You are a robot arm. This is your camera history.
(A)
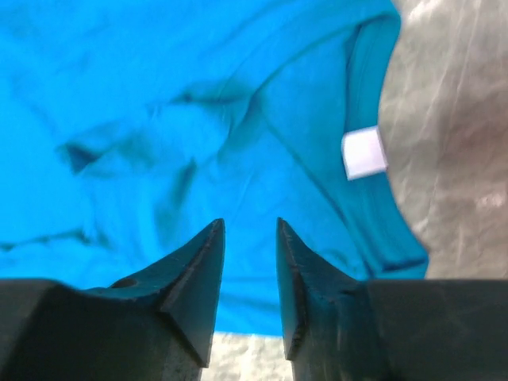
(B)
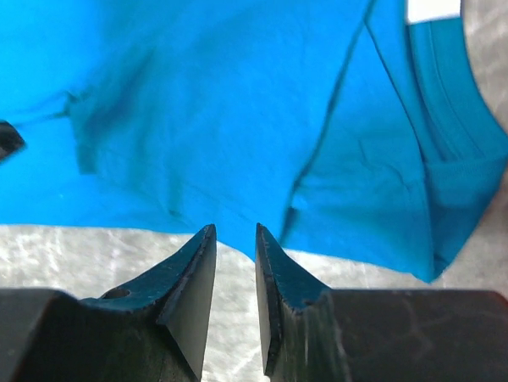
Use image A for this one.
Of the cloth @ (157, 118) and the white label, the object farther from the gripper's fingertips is the cloth.
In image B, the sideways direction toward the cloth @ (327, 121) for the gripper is right.
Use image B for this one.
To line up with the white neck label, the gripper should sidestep right.
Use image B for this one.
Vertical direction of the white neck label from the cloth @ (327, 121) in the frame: up
